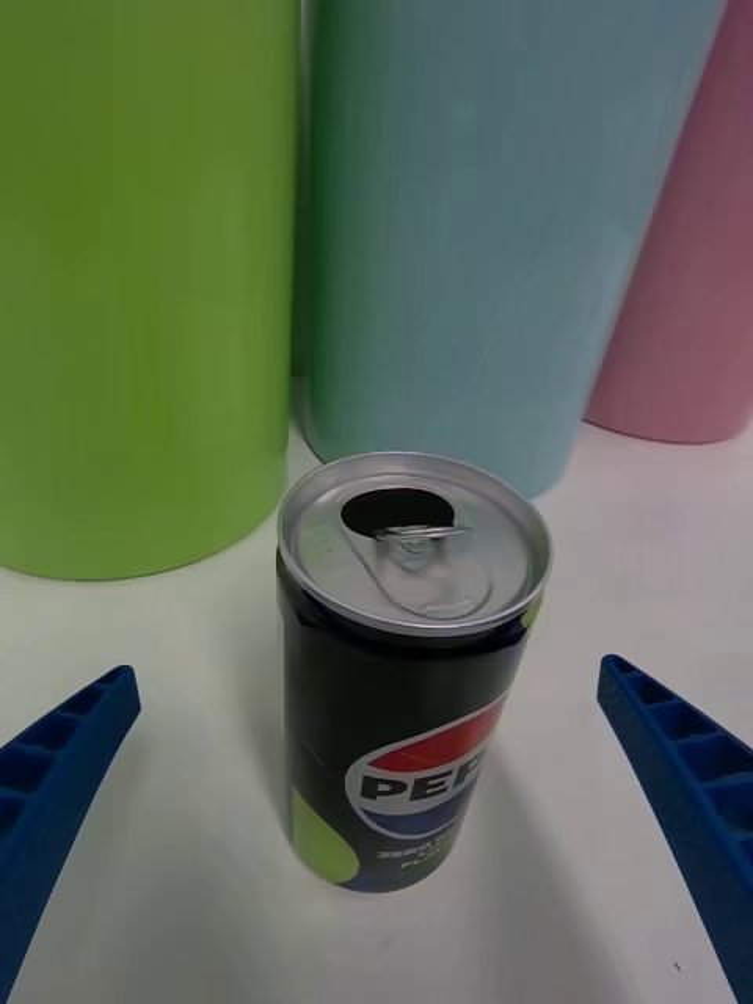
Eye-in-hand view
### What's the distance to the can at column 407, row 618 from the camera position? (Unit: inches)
Close to 3.9 inches.

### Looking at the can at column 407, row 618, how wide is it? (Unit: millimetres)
Around 45 millimetres, I'd say.

